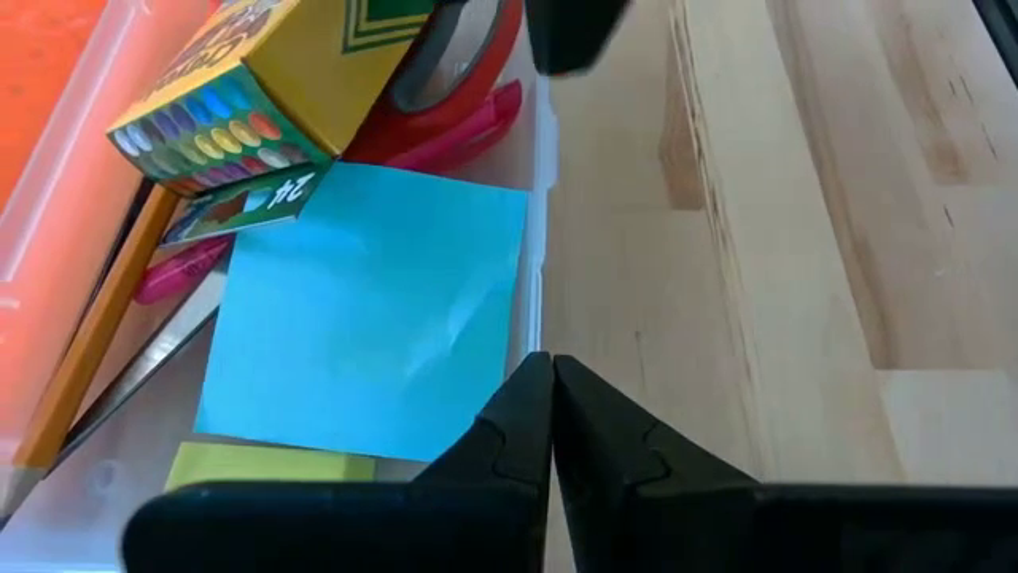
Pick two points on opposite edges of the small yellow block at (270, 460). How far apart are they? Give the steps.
Physical size: about 4.8 cm
Endpoints: (173, 465), (360, 456)
Size in the image = sqrt((360 - 173)^2 + (465 - 456)^2) = 187 px
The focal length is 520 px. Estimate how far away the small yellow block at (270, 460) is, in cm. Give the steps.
Distance = focal length * physical size / size in the image = 520 * 4.8 / 187 = 13.3 cm
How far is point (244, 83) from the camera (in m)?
0.105
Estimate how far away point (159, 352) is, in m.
0.128
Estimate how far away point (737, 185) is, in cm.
18.4
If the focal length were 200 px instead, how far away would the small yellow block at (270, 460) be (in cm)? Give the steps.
Distance = focal length * physical size / size in the image = 200 * 4.8 / 187 = 5.1 cm
